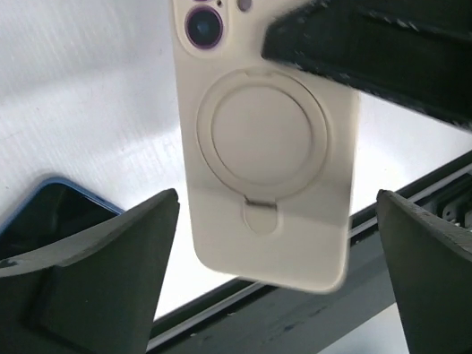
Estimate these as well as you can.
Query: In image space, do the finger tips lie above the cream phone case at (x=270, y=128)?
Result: No.
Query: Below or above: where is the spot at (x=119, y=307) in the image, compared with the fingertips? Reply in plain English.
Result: In the image, the spot at (x=119, y=307) is below the fingertips.
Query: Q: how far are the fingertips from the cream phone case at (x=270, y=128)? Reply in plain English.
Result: The distance separating the cream phone case at (x=270, y=128) from the fingertips is 0.031 meters.
